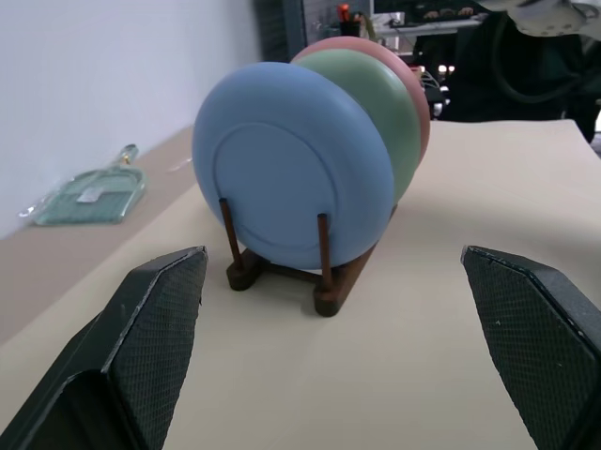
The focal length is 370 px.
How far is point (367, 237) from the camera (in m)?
0.303
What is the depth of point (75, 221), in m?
0.529
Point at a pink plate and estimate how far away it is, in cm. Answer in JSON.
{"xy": [349, 42], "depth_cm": 34.2}
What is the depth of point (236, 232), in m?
0.357
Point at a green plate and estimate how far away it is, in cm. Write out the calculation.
Location: (358, 72)
Edges: (330, 49), (416, 165)
Apparent size = √((416 − 330)² + (165 − 49)²) = 144 px
Physical size ≈ 13.1 cm
Distance = focal length × physical size ÷ apparent size = 370 × 13.1 ÷ 144 = 33.7 cm
